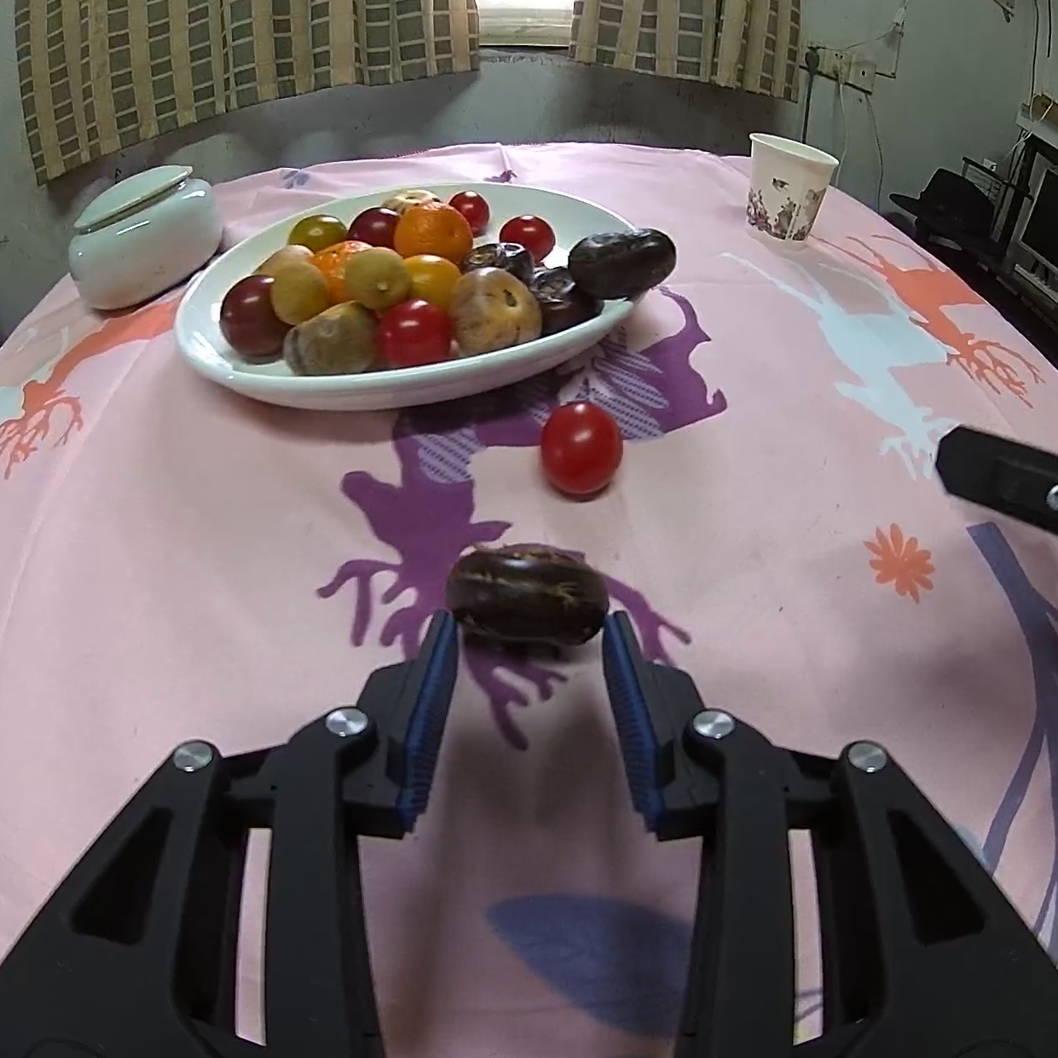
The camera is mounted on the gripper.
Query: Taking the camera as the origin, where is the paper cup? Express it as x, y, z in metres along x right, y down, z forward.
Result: (0.191, -0.229, 0.295)
